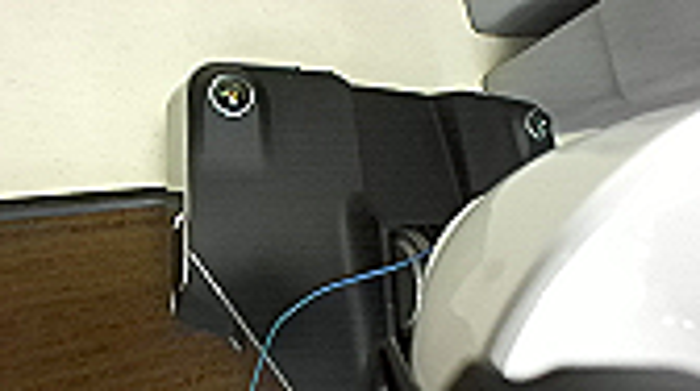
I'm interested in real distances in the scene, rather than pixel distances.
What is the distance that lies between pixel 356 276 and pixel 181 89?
32.0 cm

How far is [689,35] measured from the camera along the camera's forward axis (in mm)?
650

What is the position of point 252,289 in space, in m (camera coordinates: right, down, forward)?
(-0.110, 0.105, 0.423)

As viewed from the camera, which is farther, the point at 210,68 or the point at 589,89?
the point at 589,89

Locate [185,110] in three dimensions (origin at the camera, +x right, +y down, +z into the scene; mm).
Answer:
(-199, -104, 457)

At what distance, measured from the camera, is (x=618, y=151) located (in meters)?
0.14

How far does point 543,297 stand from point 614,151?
6.2 cm

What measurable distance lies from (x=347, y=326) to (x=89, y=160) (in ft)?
1.77

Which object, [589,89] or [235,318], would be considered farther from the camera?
[589,89]

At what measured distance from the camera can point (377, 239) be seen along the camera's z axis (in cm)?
45.9

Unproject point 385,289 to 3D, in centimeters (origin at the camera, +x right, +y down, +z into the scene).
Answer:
(4.1, 10.9, 43.8)

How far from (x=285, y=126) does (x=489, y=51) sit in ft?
2.48

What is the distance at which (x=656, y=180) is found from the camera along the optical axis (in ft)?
0.46

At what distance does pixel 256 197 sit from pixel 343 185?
0.11 m

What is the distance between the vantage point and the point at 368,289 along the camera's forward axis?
450mm

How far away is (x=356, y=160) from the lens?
517 millimetres

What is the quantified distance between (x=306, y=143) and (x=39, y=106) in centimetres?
49.7

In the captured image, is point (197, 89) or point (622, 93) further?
point (622, 93)

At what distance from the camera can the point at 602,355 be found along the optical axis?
16.4cm

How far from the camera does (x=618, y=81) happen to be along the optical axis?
72.0cm

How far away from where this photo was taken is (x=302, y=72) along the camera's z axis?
0.52 m
